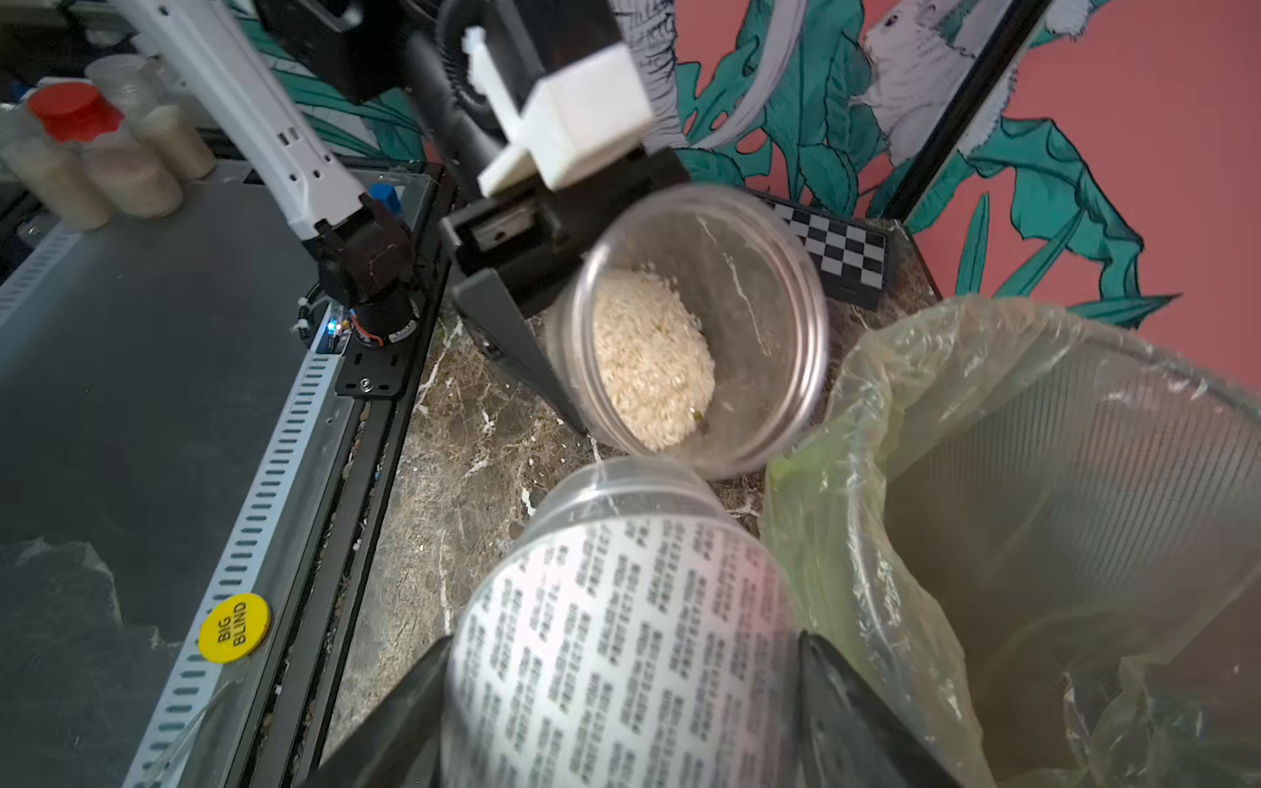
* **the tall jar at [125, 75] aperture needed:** 6 cm.
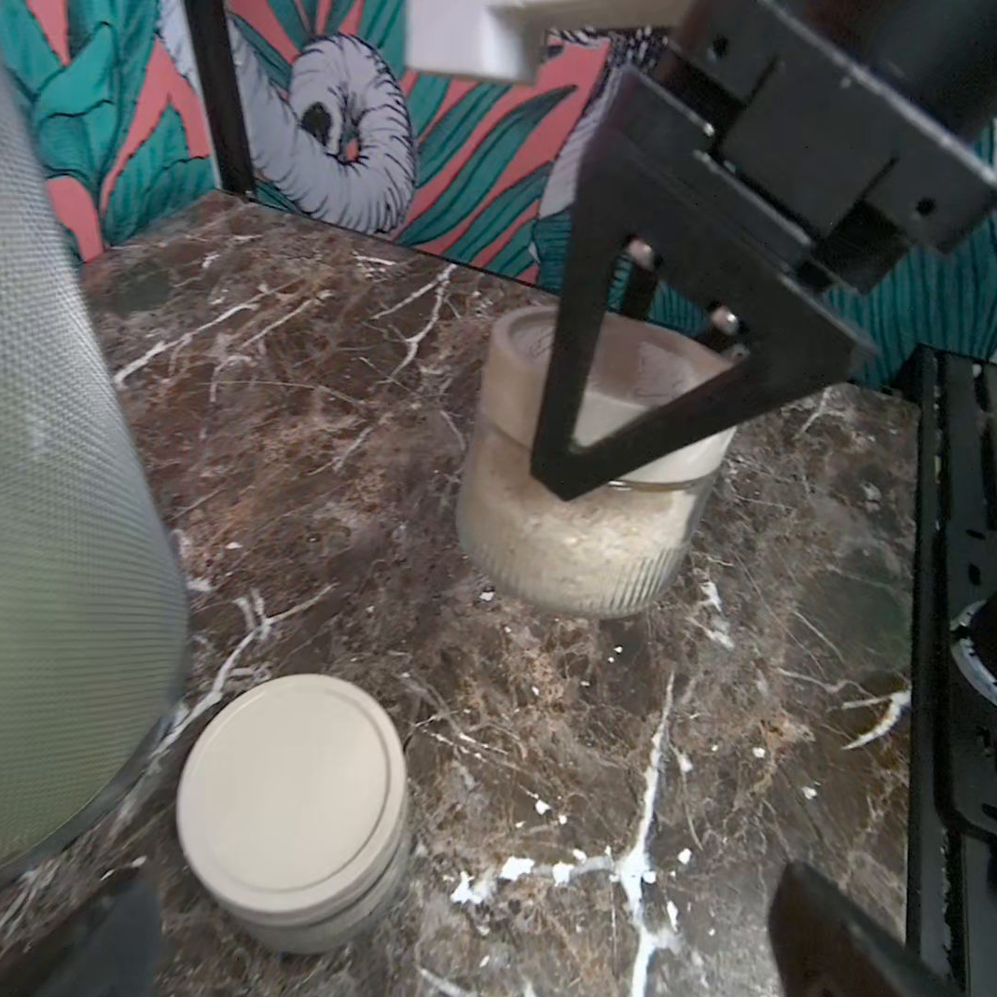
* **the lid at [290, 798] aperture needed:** 8 cm.
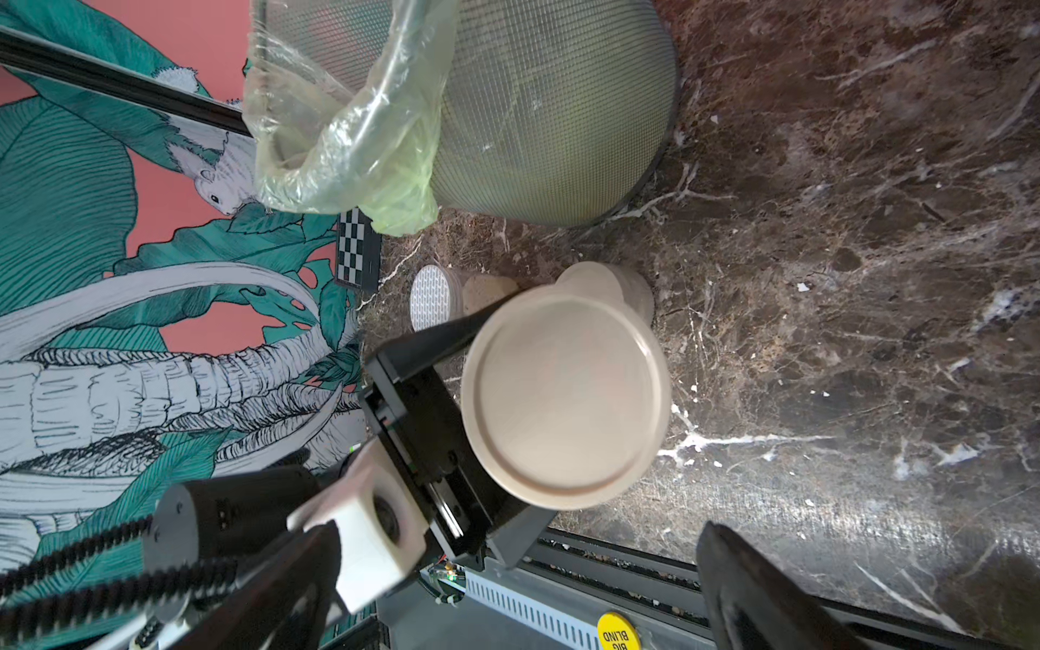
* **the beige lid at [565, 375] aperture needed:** 8 cm.
